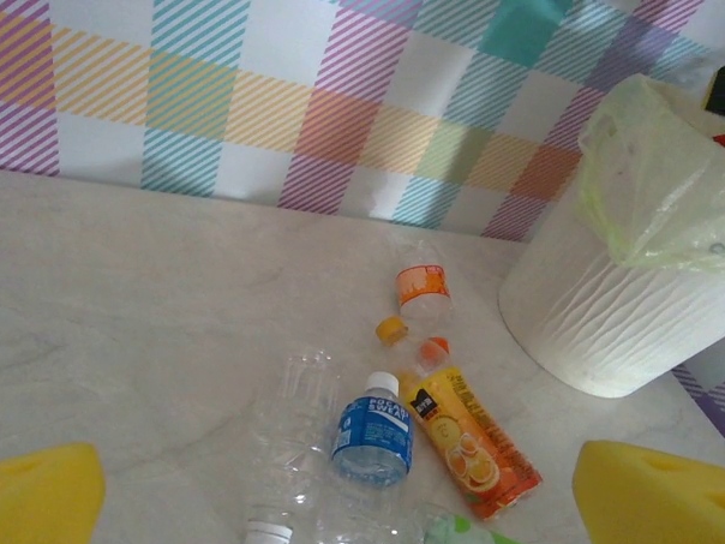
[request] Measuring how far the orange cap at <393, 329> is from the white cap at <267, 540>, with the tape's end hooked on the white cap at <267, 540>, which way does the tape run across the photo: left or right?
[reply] right
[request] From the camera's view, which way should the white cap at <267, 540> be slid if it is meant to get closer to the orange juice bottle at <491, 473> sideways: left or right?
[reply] right
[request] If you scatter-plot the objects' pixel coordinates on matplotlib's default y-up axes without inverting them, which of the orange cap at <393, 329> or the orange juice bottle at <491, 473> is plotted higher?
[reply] the orange juice bottle
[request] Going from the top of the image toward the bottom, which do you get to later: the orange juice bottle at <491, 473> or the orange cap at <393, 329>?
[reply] the orange juice bottle
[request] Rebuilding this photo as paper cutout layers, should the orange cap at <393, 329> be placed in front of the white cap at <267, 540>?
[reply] no
